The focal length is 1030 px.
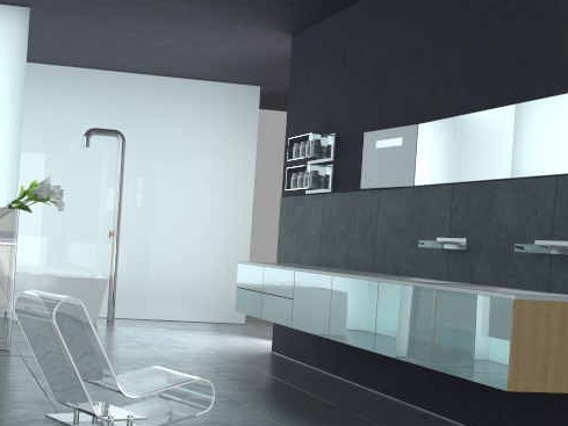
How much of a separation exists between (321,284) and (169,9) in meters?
4.06

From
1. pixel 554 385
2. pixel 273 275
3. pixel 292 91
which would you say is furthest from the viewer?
pixel 292 91

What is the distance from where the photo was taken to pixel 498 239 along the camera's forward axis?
7.64 meters

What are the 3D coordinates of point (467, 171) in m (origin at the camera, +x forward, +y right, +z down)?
(8.12, 1.41, -0.32)

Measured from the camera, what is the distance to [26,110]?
15.2 meters

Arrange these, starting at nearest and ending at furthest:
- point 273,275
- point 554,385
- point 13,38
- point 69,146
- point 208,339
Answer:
point 554,385 < point 273,275 < point 13,38 < point 208,339 < point 69,146

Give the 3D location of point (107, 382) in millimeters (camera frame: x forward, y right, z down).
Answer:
(6687, -1162, 1118)

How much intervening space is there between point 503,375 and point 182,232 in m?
10.3

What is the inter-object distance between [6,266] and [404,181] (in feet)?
14.1

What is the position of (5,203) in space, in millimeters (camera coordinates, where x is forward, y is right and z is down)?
(11336, -3121, -107)

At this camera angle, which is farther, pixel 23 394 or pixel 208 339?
pixel 208 339

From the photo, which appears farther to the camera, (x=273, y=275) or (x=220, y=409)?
(x=273, y=275)

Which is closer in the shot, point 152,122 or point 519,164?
point 519,164

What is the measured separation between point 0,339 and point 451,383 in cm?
488

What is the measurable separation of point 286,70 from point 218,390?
7.03m

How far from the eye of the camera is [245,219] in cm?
1625

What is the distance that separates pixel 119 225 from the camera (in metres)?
14.8

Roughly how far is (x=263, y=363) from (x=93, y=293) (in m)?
4.10

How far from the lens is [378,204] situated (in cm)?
970

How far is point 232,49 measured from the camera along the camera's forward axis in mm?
13442

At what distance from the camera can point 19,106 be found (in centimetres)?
1140

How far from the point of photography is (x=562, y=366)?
242 inches

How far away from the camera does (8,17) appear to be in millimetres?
11374
